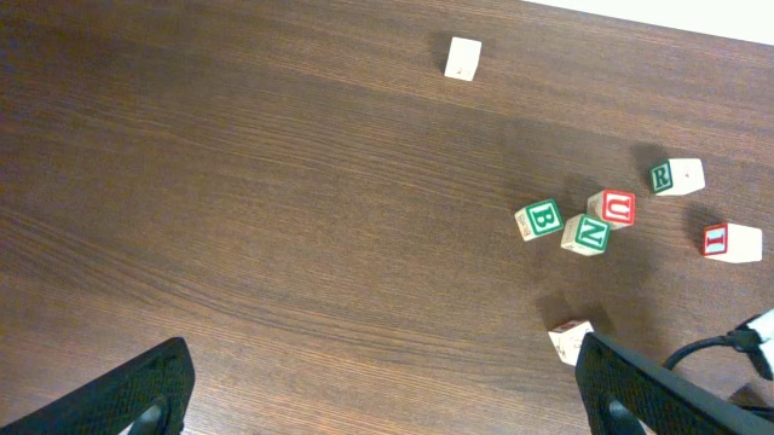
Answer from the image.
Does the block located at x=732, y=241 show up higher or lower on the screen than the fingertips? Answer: higher
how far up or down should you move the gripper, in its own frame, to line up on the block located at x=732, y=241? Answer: down 10.7 cm
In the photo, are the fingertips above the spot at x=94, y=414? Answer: yes
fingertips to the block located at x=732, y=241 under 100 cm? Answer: yes
